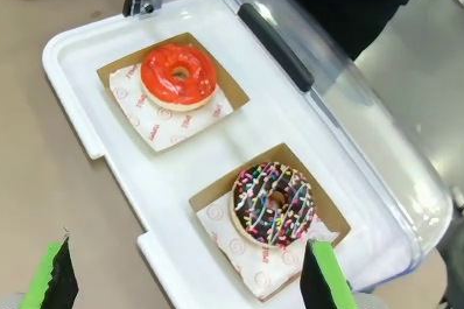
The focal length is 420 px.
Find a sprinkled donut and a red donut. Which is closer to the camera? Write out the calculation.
Sprinkled donut: pixel (273, 206), depth ≈ 43.0 cm
Red donut: pixel (180, 77), depth ≈ 50.8 cm
Comparison: 43.0 < 50.8
Answer: sprinkled donut
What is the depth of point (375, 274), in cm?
42.7
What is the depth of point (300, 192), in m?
0.439
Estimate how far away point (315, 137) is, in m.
0.517
